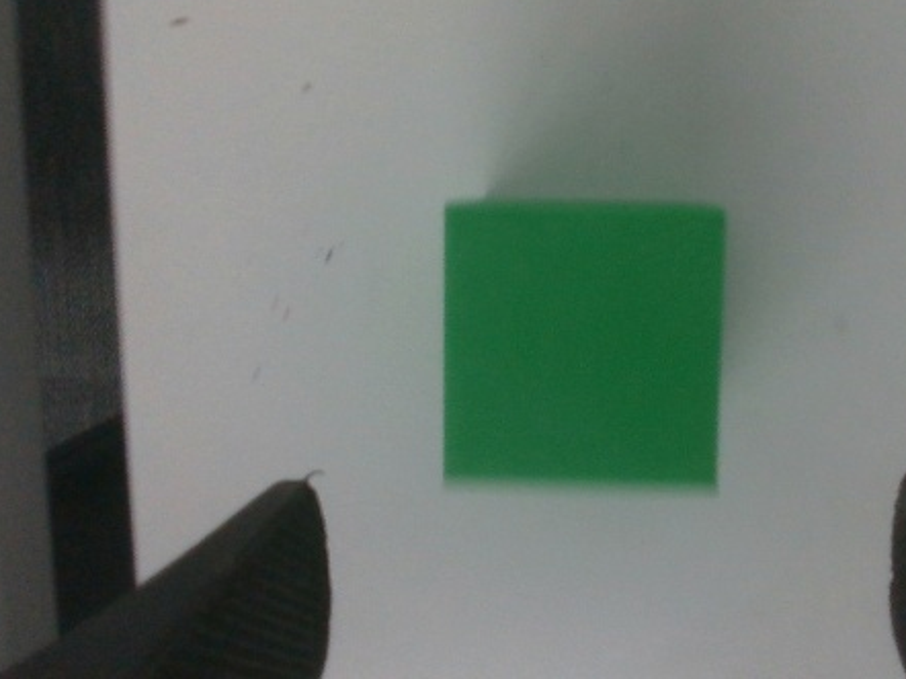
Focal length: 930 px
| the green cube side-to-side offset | Left: 0.003 meters. |
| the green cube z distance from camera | 0.158 meters. |
